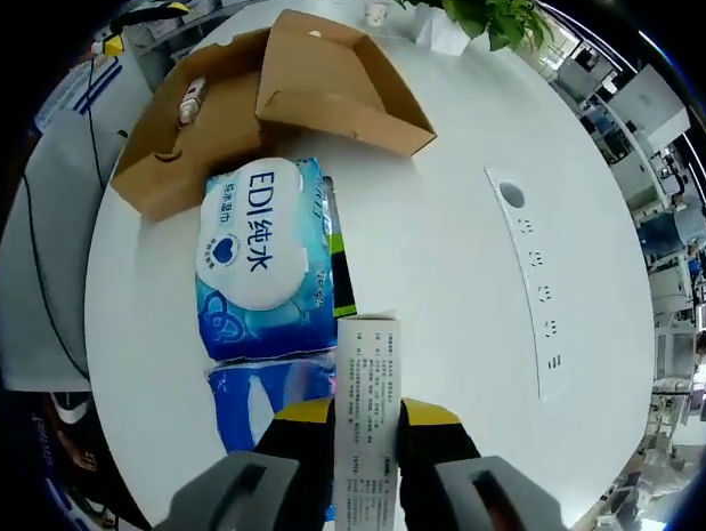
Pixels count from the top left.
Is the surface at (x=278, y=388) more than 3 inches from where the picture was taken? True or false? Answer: true
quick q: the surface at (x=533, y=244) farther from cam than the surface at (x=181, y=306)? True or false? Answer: true
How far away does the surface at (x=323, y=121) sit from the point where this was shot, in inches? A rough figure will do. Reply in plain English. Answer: About 6 inches.
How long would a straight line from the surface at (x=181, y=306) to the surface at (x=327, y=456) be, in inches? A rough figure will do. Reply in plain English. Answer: The distance is about 8 inches.
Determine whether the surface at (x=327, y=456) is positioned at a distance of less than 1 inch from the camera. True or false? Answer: false
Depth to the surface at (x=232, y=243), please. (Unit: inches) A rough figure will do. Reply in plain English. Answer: Around 5 inches.
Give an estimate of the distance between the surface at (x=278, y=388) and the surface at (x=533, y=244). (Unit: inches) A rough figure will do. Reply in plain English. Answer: I'd say 12 inches.
